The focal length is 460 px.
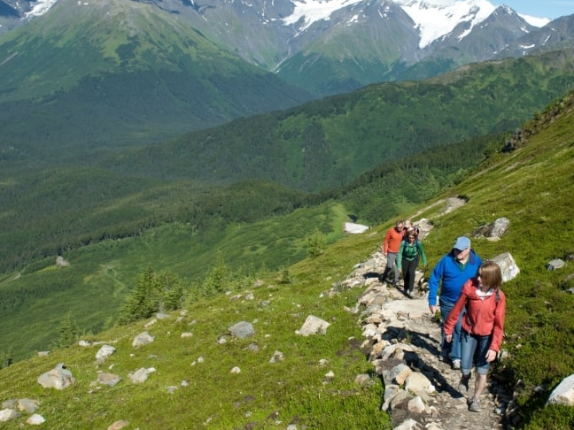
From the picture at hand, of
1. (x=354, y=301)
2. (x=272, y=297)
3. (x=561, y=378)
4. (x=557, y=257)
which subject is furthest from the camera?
(x=272, y=297)

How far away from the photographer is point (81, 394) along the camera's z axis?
22.5m

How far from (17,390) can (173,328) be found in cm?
903

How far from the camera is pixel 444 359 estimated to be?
1668 cm

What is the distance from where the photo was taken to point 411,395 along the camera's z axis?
14.1 m

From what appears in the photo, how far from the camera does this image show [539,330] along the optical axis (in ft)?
51.1

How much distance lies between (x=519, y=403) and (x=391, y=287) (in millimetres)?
15071

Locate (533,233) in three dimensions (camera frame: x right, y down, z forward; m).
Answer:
(15.00, 1.12, 26.63)

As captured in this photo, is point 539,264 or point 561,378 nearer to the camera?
point 561,378

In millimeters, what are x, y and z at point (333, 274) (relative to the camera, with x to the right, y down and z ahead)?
(3991, 5022, 38247)

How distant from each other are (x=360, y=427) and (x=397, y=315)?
29.2ft

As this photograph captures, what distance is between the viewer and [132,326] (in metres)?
39.9

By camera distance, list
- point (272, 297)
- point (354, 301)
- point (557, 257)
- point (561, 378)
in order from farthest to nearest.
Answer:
point (272, 297) > point (354, 301) > point (557, 257) > point (561, 378)

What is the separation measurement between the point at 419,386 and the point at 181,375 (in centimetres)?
1251

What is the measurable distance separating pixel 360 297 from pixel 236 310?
8.98 m

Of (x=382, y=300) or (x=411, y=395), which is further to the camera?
(x=382, y=300)

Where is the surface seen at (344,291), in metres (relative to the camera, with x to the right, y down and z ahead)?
(3.86, 5.09, 30.23)

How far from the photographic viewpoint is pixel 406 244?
78.1 ft

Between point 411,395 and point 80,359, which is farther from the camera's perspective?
point 80,359

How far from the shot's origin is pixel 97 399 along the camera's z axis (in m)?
21.4

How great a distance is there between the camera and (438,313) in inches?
828

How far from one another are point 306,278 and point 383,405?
2662cm

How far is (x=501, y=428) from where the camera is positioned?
1224 centimetres
